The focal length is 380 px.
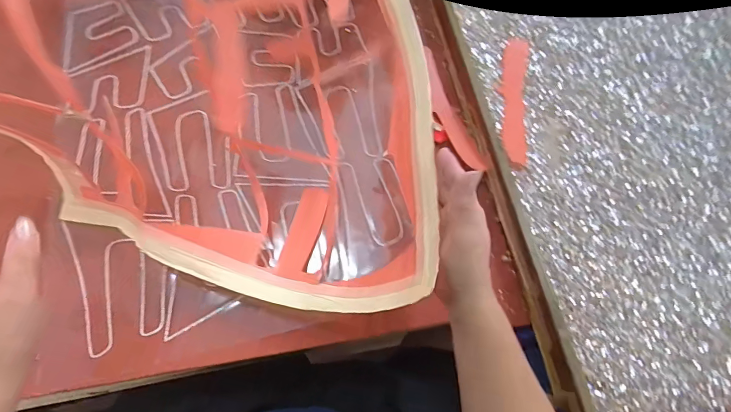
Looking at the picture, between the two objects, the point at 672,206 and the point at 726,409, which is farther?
the point at 672,206

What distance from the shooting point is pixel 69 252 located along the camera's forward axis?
424 millimetres

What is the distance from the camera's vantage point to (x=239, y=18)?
1.883ft

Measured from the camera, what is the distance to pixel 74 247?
42.5cm

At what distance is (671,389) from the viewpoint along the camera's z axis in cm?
37.9

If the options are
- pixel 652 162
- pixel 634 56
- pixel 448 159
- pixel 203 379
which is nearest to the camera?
pixel 448 159

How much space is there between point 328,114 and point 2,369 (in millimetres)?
405

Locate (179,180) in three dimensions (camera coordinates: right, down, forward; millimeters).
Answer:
(-227, -31, 463)

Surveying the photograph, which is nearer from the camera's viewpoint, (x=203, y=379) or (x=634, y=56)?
(x=203, y=379)

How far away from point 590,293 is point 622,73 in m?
0.356

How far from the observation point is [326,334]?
423 millimetres

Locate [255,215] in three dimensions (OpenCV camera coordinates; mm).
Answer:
(-129, 11, 444)

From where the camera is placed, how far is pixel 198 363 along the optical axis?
40.8cm

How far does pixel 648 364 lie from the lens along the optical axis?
391 mm

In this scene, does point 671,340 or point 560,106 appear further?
point 560,106

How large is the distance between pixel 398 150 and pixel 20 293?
354 mm

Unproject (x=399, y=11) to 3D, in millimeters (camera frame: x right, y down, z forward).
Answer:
(43, -246, 481)

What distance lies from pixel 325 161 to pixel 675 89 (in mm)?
530

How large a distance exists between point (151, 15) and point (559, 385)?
722 mm

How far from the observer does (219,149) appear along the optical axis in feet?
1.588

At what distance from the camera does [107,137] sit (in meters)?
0.478

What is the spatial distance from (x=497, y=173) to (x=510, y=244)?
87 millimetres

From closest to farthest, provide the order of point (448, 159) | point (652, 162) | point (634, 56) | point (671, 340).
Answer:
point (448, 159), point (671, 340), point (652, 162), point (634, 56)
